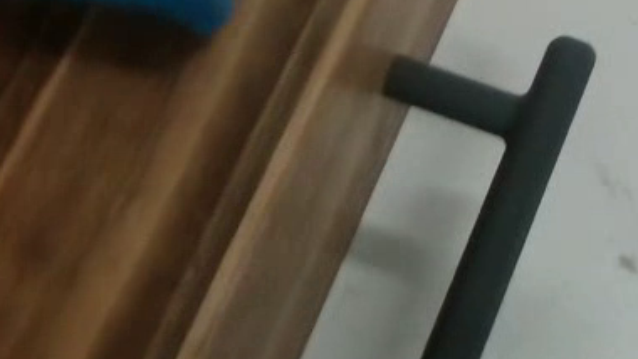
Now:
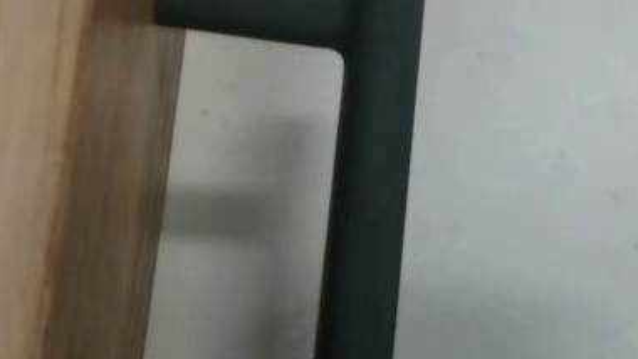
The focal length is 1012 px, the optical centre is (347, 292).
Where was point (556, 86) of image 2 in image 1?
out of view
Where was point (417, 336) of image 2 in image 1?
out of view
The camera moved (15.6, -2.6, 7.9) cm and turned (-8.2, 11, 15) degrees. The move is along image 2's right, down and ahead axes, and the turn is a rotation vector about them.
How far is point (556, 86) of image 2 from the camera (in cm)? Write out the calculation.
In image 1: out of view, so can't triangulate
Depth by eye ≈ 29.4 cm
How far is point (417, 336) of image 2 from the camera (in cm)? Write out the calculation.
In image 1: out of view, so can't triangulate
Depth by eye ≈ 27.8 cm
